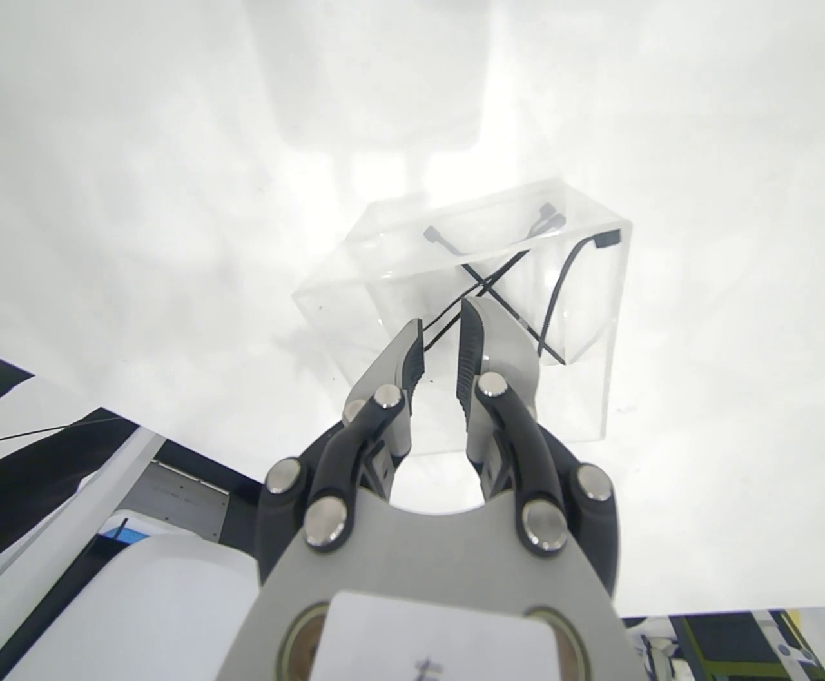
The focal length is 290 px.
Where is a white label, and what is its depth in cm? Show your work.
Position in the image: (374, 637)
Edge pixels: (321, 636), (554, 636)
Apparent span = 554 - 321 = 233 px
True span: about 3.5 cm
Distance = focal length * true span / apparent span = 290 * 3.5 / 233 = 4.4 cm
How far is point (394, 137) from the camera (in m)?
0.097
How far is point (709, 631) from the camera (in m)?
1.449
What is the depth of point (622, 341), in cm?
14.0
